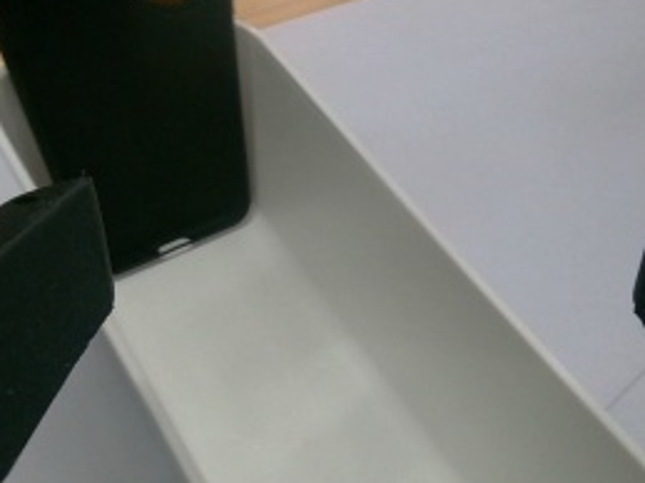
**Checking: how far is the spot at <357, 123> from my camera right now?
1: 32cm
2: 20cm**
1

**Given the case at pixel <115, 98> and the spot at <170, 257>, return the one farther from the camera.
1: the spot at <170, 257>
2: the case at pixel <115, 98>**
1

**Looking at this photo, what's the depth of the spot at <240, 26>?
1: 20cm
2: 53cm
3: 33cm
4: 13cm**
1

